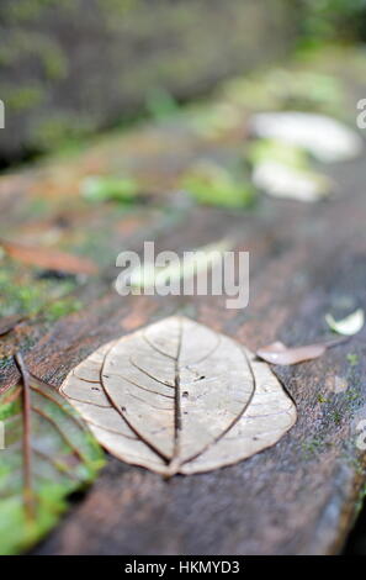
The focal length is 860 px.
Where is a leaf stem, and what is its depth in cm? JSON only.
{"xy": [26, 438], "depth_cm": 25.5}
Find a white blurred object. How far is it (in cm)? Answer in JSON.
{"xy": [309, 133], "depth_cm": 50.0}
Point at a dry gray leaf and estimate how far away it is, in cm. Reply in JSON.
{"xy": [179, 399], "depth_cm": 27.2}
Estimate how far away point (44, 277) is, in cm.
33.5
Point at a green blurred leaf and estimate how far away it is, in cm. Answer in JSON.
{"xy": [218, 186], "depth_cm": 42.0}
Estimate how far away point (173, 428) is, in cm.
26.1
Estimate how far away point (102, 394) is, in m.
0.270
